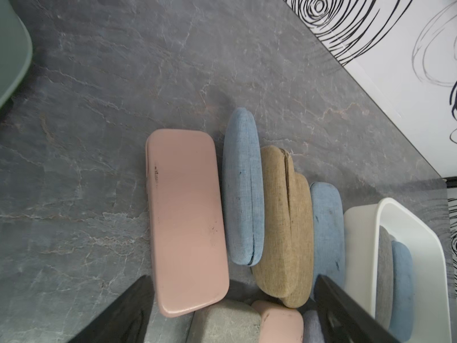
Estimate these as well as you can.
### Does the pink case at <186, 219> have to move farther from or closer to the camera to get to the white tub at <428, 300>? Return JSON.
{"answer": "farther"}

### Horizontally in the photo, is the path from the pink case at <186, 219> to the white tub at <428, 300> to the right or to the left? Return JSON.
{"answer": "right"}

### Is the pink case at <186, 219> narrow enough to grasp if the fingers open to 4.2 centimetres? Return JSON.
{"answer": false}

